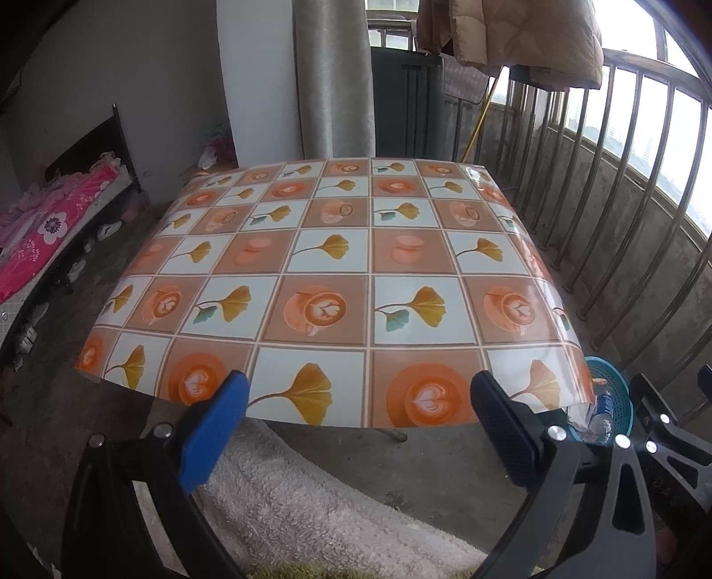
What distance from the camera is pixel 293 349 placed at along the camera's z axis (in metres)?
0.240

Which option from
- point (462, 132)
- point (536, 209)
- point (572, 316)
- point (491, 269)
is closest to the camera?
point (491, 269)

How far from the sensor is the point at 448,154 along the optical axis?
1.572 m

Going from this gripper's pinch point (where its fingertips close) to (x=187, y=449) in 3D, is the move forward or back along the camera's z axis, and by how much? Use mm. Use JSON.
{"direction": "back", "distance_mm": 74}

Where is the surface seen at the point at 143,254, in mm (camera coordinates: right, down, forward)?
(-373, -78, 368)

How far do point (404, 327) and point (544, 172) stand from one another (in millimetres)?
1488

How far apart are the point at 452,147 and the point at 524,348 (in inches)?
68.13

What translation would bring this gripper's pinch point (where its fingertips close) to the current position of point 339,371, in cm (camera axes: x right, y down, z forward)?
(-1.4, 2.6, 9.3)

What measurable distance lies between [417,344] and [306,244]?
20.1 cm

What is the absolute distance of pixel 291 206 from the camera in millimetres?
436

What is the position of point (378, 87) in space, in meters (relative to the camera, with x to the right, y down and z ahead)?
(0.086, -0.800, 0.806)

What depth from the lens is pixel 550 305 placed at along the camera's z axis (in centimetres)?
26.5

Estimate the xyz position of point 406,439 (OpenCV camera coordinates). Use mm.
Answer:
(124, 344, 599)

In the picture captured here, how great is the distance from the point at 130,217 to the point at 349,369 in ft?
8.201

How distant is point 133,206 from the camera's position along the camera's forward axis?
168.9cm

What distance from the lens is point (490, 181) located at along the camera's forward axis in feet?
1.711

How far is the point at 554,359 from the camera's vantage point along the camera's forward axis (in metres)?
0.214

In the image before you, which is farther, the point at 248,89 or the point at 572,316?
the point at 572,316

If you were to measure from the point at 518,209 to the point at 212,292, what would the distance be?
5.715 ft

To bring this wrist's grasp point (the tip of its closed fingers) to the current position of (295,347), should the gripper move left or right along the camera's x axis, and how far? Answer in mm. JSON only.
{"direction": "left", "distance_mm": 55}

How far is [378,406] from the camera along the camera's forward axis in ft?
0.659

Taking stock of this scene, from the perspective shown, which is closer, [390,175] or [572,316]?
[390,175]

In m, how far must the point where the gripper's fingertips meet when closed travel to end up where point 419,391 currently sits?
0.101

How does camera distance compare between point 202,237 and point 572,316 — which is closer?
point 202,237

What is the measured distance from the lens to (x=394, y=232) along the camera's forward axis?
36.8 centimetres

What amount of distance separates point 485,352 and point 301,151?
3.371ft

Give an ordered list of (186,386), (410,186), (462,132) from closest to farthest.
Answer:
1. (186,386)
2. (410,186)
3. (462,132)
